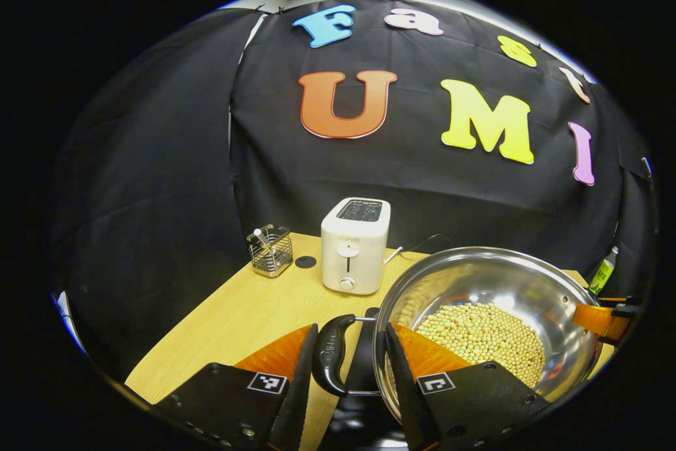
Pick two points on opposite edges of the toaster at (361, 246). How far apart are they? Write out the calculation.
Real size ≈ 11.9 cm
Edges: (321, 242), (386, 249)
Apparent size = sqrt((386 - 321)^2 + (249 - 242)^2) = 65 px
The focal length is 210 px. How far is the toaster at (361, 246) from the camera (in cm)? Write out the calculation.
Depth = focal length * real size / apparent size = 210 * 11.9 / 65 = 38.4 cm
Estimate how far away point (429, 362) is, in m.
0.08
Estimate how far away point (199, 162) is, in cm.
49.9
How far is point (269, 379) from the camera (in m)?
0.06
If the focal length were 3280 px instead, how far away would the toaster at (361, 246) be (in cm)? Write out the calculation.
Depth = focal length * real size / apparent size = 3280 * 11.9 / 65 = 600.5 cm
